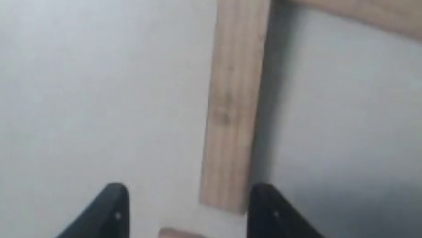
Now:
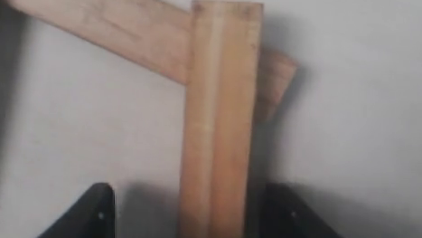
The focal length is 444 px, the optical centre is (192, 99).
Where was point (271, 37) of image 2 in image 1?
out of view
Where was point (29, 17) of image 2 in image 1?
[299, 7]
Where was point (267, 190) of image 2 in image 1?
on the gripper
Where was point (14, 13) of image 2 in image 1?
[285, 3]
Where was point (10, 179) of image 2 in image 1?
[282, 139]
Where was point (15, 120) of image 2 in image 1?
[286, 91]
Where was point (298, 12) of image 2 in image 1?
out of view
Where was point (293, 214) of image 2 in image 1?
on the gripper
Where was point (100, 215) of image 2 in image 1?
on the gripper
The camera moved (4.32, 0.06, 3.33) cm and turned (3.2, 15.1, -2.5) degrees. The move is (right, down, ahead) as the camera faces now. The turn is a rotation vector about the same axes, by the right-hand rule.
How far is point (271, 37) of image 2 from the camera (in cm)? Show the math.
Match in image 1: out of view, so can't triangulate
Depth ~ 12.5 cm
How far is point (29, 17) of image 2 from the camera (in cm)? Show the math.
Match in image 1: (299, 7)
Lens distortion: small
Corrected for the turn = (299, 7) rotated by (-3.2, -15.1, 2.5) degrees = (183, 37)
Disparity in x = 183 - 29 = 154 px
Pixels from centre = 183 - 192 = -9 px
Depth = (focal length * move right - pixels from centre * move ahead) / disparity = (444 * 4.32 - (-9) * 3.33) / 154 = (1918.08 - (-29.97)) / 154 = 1948.05 / 154 = 12.6 cm
